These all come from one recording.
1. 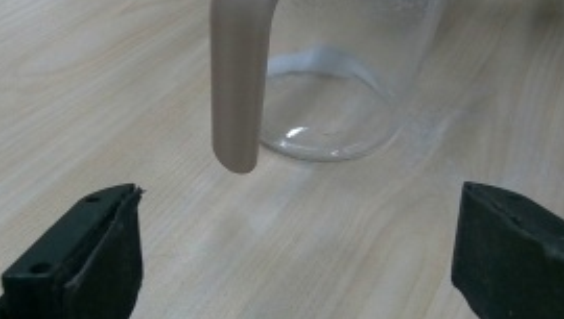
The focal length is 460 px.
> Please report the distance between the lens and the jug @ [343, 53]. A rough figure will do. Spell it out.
one hundred fifty-seven millimetres
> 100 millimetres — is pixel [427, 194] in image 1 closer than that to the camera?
no
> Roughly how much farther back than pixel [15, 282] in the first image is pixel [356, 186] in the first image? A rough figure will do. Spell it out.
one hundred twenty-four millimetres
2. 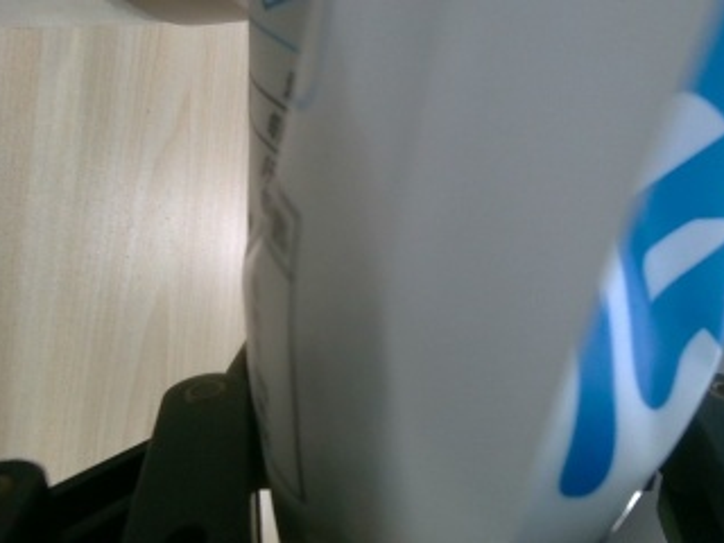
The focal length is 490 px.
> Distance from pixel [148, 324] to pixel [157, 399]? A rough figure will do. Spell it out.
thirty-three millimetres
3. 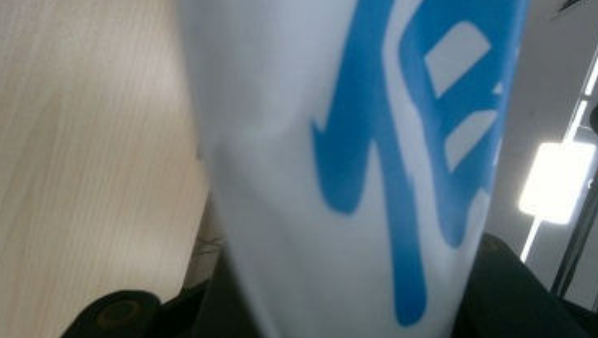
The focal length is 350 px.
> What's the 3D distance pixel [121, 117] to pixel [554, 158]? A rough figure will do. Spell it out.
two thousand one hundred two millimetres
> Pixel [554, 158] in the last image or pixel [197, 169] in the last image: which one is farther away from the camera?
pixel [554, 158] in the last image
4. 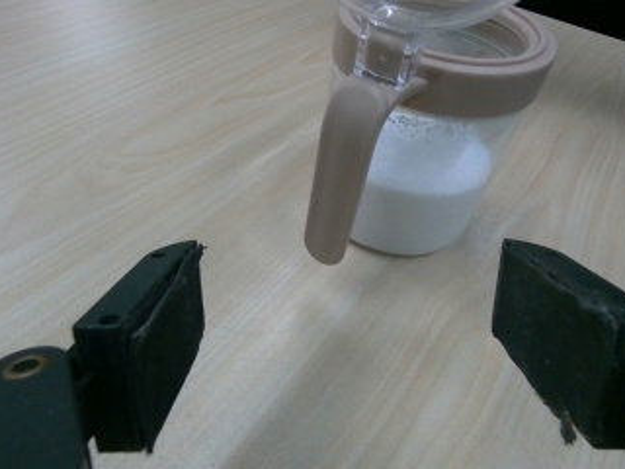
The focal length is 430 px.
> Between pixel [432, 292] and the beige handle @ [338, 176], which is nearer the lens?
the beige handle @ [338, 176]
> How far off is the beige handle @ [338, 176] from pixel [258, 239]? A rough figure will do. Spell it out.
seventy-five millimetres
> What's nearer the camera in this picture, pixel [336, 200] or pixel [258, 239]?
pixel [336, 200]
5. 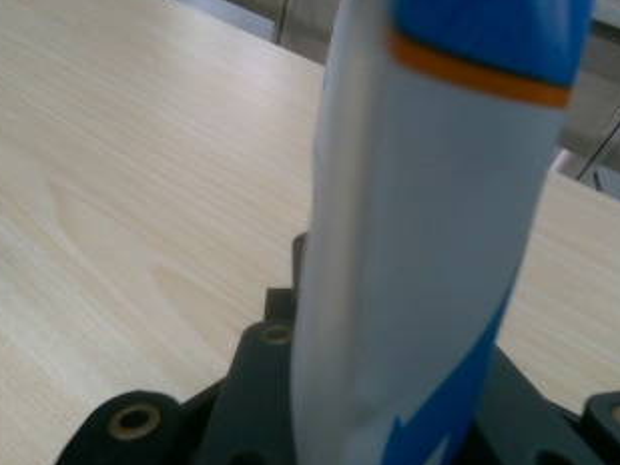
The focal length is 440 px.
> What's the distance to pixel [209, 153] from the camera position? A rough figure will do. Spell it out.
two hundred ninety-six millimetres
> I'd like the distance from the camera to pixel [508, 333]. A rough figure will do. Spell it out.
two hundred thirty-six millimetres
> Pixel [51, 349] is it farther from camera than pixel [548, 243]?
no
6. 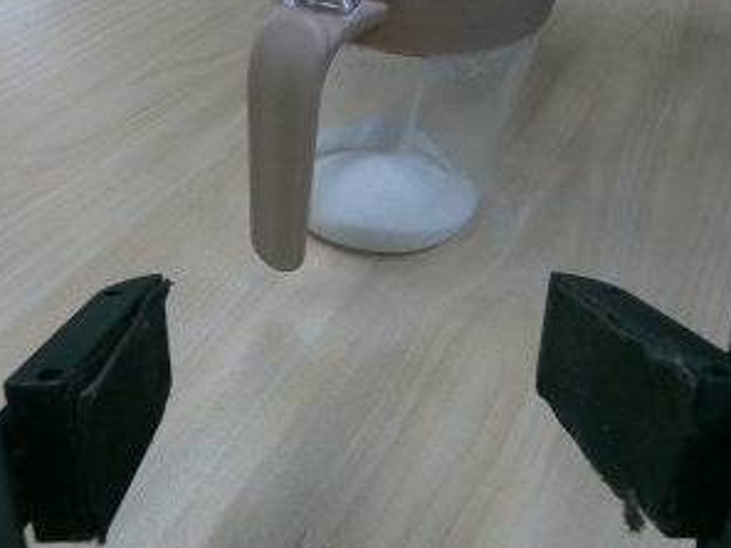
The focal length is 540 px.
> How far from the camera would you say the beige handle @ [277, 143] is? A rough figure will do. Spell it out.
one hundred twenty-three millimetres
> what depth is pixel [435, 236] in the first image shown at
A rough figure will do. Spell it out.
one hundred seventy-two millimetres
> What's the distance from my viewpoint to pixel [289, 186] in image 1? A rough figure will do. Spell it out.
one hundred eighty-three millimetres
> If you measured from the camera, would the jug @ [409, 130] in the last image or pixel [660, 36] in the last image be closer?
the jug @ [409, 130] in the last image
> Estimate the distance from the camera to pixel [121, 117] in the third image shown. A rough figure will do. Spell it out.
two hundred fifty millimetres
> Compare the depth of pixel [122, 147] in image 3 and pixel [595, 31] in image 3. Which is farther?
pixel [595, 31] in image 3
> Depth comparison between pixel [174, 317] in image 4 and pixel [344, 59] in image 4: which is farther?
pixel [344, 59] in image 4
